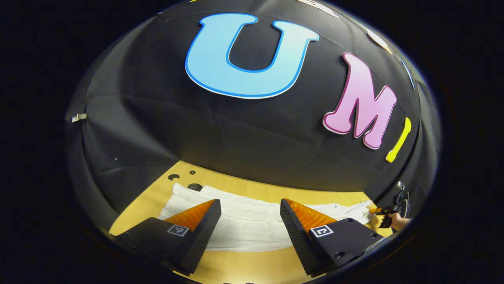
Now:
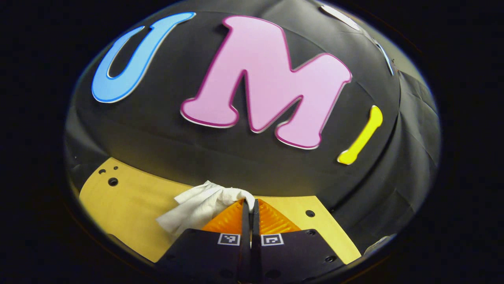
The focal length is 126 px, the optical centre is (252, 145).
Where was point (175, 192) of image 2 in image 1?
[268, 195]
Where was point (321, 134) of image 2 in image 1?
[382, 139]
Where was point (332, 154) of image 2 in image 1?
[383, 154]
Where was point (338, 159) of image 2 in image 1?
[386, 158]
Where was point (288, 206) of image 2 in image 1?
[351, 198]
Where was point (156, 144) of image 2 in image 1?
[282, 146]
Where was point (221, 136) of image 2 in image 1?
[339, 140]
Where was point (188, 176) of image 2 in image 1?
[293, 175]
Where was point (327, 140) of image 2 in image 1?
[383, 143]
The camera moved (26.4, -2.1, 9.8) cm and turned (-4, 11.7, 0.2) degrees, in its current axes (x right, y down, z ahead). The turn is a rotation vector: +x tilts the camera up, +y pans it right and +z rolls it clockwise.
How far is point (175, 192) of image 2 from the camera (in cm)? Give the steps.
Match in image 1: (268, 195)
Lens distortion: too large to triangulate
Depth ≈ 37.3 cm
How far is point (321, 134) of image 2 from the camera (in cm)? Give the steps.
Match in image 1: (382, 139)
Lens distortion: too large to triangulate
Depth ≈ 30.1 cm
